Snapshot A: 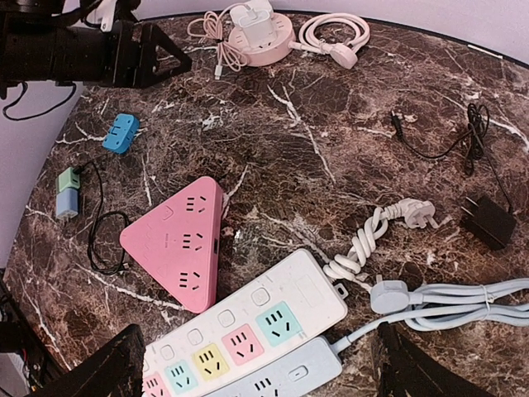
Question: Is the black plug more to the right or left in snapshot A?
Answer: right

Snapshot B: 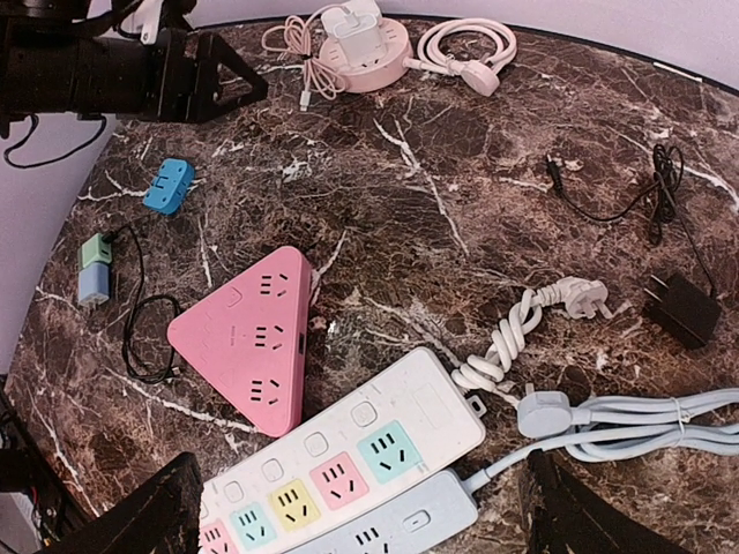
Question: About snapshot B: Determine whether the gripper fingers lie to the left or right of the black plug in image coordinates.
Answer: left

